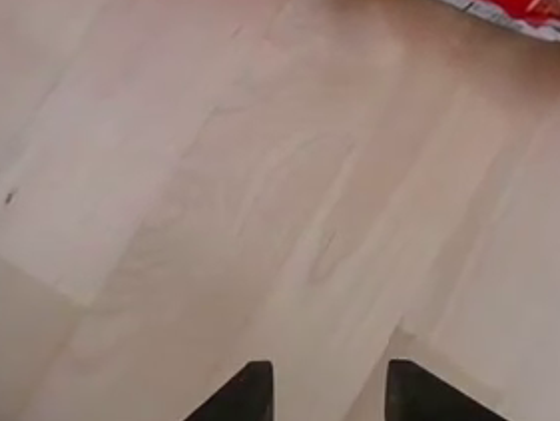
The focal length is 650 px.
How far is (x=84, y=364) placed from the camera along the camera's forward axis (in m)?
0.202

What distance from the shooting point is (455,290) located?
0.755 feet

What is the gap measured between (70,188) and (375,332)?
0.370 ft

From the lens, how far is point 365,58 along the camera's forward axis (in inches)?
9.09

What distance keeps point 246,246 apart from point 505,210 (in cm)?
9.6

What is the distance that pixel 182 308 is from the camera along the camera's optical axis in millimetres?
210

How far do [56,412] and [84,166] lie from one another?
79 mm

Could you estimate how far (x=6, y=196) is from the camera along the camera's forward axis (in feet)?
0.663

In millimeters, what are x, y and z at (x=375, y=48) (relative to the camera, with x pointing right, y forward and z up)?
(33, 232, 56)

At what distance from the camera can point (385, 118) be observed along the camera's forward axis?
9.07 inches

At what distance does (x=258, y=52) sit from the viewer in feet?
0.733

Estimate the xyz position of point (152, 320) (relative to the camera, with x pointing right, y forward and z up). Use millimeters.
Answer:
(-42, 207, -36)

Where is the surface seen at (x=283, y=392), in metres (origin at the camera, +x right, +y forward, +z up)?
(0.001, 0.214, -0.061)

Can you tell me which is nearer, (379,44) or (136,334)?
(136,334)

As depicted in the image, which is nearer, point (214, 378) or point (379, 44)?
point (214, 378)

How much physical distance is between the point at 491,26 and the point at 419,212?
73 millimetres

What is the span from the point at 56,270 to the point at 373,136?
0.379 feet

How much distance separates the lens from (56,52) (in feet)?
0.688

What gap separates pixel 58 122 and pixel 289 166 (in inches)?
3.01

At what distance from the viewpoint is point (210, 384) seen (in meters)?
0.209

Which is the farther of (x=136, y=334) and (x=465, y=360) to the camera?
(x=465, y=360)
